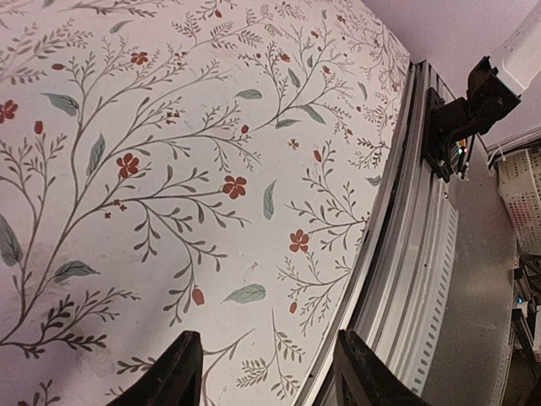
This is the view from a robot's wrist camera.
Prompt: quick check: the spot at pixel (490,193) or the spot at pixel (439,113) closer to cam?
Response: The spot at pixel (439,113)

Prompt: Which of these two is further from the camera: the spot at pixel (374,64), the spot at pixel (299,161)?
Response: The spot at pixel (374,64)

Prompt: Guess how far the spot at pixel (487,279) is from the lens.
Response: ~39.7 centimeters

Prompt: closest to cam between the spot at pixel (437,181) and the spot at pixel (264,291)?
Response: The spot at pixel (264,291)

Prompt: If you measured straight from the spot at pixel (487,279) to the spot at pixel (264,291) with a ruler, what would you get?
Response: ~45.2 centimeters

